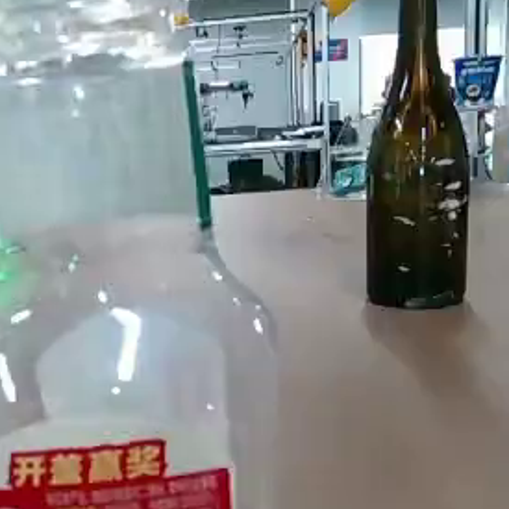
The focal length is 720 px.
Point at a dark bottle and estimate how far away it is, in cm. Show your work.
Pixel: (421, 174)
Edges: (379, 126), (462, 128)
Size in the image = sqrt((462 - 379)^2 + (128 - 126)^2) = 83 px
Physical size: about 6.8 cm
Depth = focal length * physical size / size in the image = 720 * 6.8 / 83 = 59.0 cm
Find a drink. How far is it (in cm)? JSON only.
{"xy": [108, 395], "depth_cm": 10.7}
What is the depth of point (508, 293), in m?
0.650
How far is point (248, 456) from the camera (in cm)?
11.2
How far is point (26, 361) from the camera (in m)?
0.110
